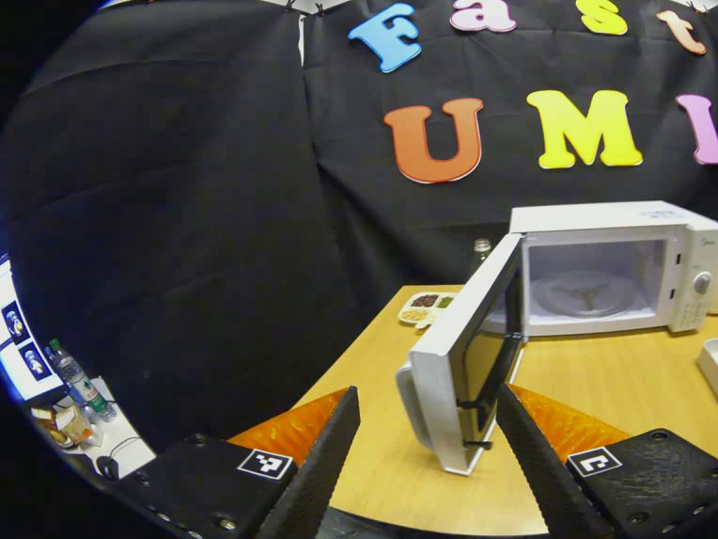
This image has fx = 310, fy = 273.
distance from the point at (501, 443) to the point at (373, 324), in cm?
43.7 cm
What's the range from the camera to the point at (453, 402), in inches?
7.9 in
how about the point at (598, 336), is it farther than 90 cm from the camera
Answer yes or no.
no
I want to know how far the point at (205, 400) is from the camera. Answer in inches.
28.2 in
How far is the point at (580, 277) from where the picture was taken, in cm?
54.1 cm
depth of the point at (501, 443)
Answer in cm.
28.7 cm
